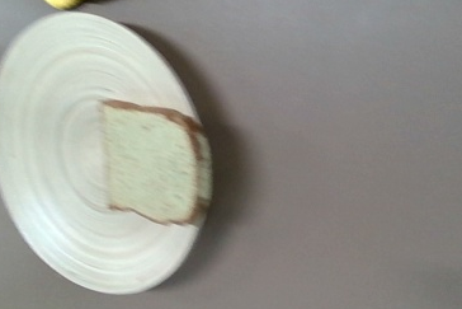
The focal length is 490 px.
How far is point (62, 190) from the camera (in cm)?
57.6
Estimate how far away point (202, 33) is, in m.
0.47
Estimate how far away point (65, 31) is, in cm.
49.4
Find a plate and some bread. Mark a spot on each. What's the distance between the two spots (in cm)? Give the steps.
Plate: pixel (72, 61), depth ≈ 51.3 cm
Bread: pixel (158, 150), depth ≈ 45.3 cm
Difference in the image plane ≈ 13.8 cm
Depth difference = 51.3 − 45.3 = 6.0 cm
Distance = √(difference in the image plane² + depth difference²) = √(13.8² + 6.0²) = 15.0 cm
